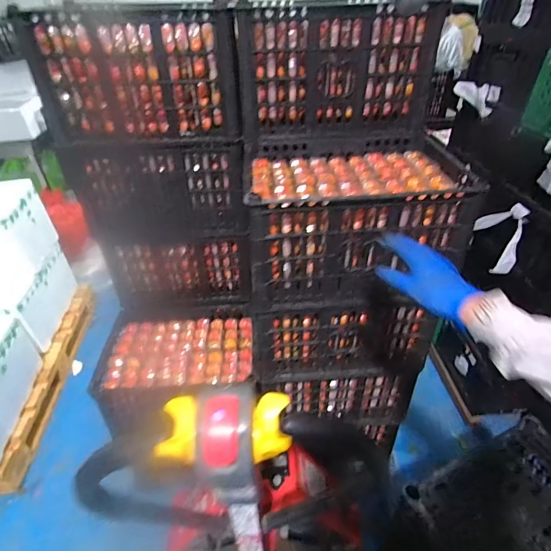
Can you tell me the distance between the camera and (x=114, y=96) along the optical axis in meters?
0.844

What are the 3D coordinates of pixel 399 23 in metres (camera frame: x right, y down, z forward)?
(0.264, -0.539, 0.772)

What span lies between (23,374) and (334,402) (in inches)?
51.09

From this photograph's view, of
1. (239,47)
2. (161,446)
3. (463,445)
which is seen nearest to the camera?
(161,446)

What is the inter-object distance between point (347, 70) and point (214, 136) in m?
0.357

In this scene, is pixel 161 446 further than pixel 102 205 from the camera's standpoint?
No

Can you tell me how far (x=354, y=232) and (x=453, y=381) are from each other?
3.828ft

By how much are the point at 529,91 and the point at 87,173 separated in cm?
123.4

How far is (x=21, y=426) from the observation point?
142.6cm

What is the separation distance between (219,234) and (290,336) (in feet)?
1.278

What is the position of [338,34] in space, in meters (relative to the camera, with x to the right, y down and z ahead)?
(0.138, -0.525, 0.786)

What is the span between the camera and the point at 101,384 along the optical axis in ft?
3.338

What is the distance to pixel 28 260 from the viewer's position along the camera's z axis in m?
1.613

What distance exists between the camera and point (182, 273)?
1193mm

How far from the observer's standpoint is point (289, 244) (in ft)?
2.496

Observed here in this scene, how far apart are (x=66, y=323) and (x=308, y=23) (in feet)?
5.859

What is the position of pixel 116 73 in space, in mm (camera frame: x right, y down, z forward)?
(-355, -451, 808)

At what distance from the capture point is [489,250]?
118.5 cm

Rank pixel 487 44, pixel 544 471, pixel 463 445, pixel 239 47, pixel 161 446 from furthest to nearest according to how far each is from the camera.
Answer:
1. pixel 463 445
2. pixel 487 44
3. pixel 544 471
4. pixel 239 47
5. pixel 161 446

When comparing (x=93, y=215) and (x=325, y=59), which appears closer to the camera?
(x=325, y=59)

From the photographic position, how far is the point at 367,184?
785 millimetres

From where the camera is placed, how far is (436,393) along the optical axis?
1667 millimetres

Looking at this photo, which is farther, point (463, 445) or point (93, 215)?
point (463, 445)
